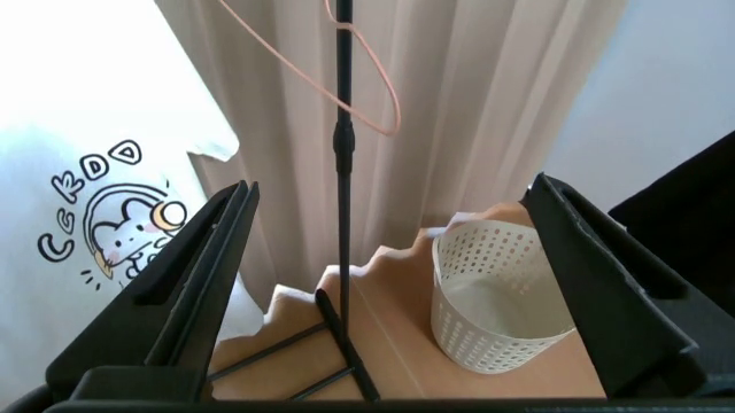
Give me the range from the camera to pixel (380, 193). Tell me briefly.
Around 1145 mm.
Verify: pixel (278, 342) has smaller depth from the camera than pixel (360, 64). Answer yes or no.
no
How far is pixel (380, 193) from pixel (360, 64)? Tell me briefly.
That's roughly 442 mm.
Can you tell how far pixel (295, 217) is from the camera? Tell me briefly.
Looks like 1005 mm.
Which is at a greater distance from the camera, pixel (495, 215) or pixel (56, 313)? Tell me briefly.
Pixel (495, 215), by depth.
